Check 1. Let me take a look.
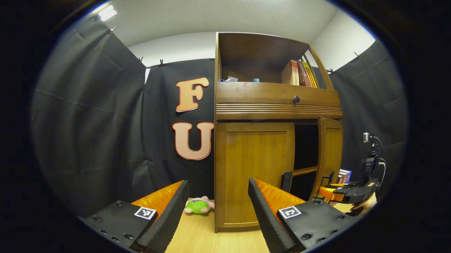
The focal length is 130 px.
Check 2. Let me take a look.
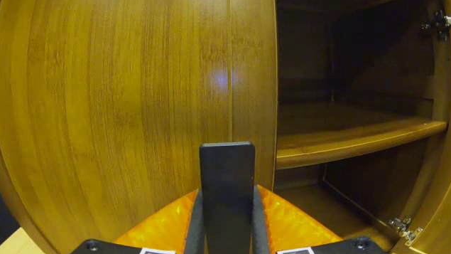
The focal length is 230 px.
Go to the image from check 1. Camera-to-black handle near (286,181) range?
Close to 363 mm.
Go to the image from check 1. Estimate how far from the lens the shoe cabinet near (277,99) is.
Maybe 406 mm.
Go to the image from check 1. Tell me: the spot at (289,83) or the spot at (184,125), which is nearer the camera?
the spot at (289,83)
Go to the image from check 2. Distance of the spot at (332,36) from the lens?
Roughly 466 mm from the viewpoint.
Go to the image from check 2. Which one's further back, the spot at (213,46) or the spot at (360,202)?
The spot at (360,202) is deeper.
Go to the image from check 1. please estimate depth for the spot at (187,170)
Looks like 903 mm.
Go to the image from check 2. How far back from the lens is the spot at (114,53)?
Close to 136 mm.
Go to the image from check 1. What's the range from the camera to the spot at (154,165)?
Looks like 835 mm.
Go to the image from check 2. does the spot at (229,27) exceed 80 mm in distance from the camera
yes
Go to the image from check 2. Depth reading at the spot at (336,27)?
Its depth is about 453 mm.
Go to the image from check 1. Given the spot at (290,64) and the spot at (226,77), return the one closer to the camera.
the spot at (290,64)
